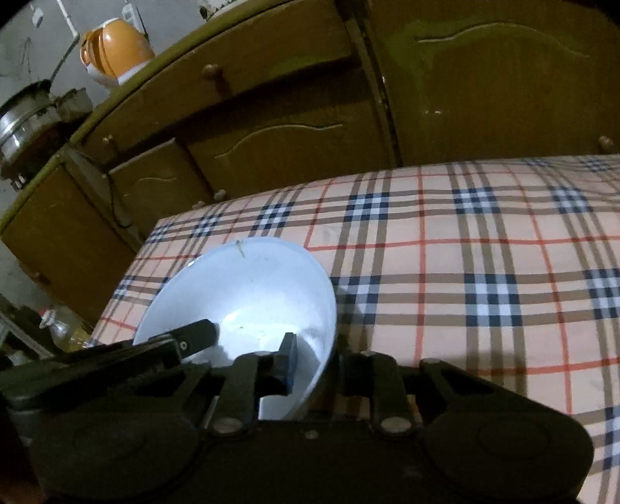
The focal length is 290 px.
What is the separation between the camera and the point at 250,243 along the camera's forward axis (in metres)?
0.17

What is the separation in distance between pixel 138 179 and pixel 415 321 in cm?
68.3

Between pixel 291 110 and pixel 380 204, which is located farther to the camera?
pixel 291 110

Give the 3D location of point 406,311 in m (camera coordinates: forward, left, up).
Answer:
(0.179, -0.062, -0.026)

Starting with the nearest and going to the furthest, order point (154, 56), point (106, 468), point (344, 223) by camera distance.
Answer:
point (106, 468)
point (344, 223)
point (154, 56)

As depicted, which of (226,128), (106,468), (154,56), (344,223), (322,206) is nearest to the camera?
(106,468)

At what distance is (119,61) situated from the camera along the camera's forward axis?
17.20 inches

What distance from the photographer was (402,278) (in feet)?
0.64

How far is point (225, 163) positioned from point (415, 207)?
15.56 inches

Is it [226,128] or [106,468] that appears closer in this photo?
[106,468]

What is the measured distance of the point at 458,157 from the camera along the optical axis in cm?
35.5

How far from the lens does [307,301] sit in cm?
15.8

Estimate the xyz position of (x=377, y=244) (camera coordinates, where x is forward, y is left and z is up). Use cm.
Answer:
(22.3, -5.2, 2.2)

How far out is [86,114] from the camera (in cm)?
80.6

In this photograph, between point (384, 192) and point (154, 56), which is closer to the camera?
point (384, 192)

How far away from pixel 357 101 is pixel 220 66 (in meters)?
0.20

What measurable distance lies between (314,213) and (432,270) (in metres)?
0.13

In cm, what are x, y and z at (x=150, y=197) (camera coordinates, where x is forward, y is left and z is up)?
(62.2, 40.0, 18.6)

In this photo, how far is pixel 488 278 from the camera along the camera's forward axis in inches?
6.68

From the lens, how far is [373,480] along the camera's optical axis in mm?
40

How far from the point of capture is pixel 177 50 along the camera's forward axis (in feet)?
1.05

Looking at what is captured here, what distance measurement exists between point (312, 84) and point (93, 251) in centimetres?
80.5

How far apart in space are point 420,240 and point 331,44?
270 millimetres
